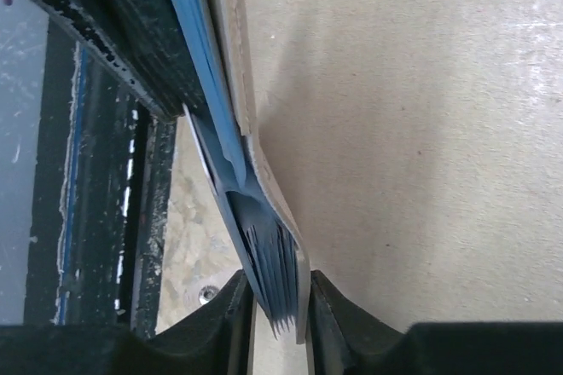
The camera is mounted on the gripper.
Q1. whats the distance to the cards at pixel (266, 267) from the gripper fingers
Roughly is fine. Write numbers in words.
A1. thirty-six millimetres

